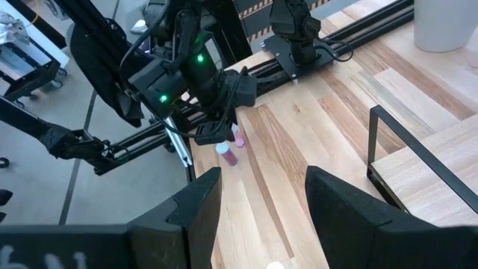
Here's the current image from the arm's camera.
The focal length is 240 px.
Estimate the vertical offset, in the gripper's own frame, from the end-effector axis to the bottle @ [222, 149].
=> down 5.8 inches
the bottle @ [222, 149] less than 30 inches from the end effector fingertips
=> yes
